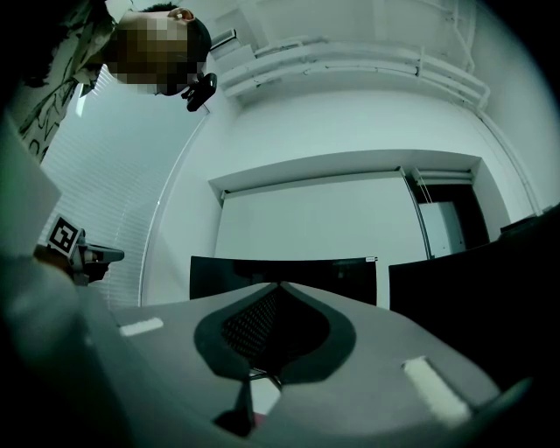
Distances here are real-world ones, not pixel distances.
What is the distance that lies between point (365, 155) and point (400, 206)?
1.134 ft

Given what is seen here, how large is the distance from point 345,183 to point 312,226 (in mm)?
329

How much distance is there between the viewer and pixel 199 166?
2.625 feet

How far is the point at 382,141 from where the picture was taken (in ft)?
1.91

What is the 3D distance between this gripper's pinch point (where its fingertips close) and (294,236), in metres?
0.60

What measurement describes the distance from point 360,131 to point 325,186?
42.3cm

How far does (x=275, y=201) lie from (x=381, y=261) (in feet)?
2.18

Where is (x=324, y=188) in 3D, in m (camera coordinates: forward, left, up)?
(0.749, -0.257, 0.191)

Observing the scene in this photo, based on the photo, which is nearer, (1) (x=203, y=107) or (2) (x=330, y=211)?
(2) (x=330, y=211)

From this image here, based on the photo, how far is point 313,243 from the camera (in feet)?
2.16

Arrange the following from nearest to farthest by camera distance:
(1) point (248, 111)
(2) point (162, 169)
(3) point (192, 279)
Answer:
(3) point (192, 279), (2) point (162, 169), (1) point (248, 111)

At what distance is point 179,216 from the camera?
25.55 inches

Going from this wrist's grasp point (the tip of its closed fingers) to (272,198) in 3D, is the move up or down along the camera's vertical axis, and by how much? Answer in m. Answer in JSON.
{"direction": "up", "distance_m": 0.197}

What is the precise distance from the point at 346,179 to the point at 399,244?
46.0 centimetres

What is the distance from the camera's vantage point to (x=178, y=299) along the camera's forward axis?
559 millimetres

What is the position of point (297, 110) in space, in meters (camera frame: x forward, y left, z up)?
(0.919, -0.145, 0.926)

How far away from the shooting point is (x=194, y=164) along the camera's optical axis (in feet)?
2.48

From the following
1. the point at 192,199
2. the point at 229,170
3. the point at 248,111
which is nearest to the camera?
the point at 192,199

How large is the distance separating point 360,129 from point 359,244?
69.8 cm

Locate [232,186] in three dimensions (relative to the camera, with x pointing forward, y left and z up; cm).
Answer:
(93.3, 35.9, 25.2)

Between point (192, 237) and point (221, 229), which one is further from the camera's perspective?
point (221, 229)

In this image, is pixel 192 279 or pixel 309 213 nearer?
pixel 192 279

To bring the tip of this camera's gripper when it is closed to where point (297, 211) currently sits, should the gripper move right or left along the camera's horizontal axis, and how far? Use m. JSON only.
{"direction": "right", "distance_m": 0.105}

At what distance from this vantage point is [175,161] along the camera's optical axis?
64.0 cm

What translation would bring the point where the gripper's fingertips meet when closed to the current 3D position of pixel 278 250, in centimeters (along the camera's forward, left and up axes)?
(59.3, 0.4, -10.8)

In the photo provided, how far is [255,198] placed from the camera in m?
0.87

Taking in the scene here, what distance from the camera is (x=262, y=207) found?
2.702 feet
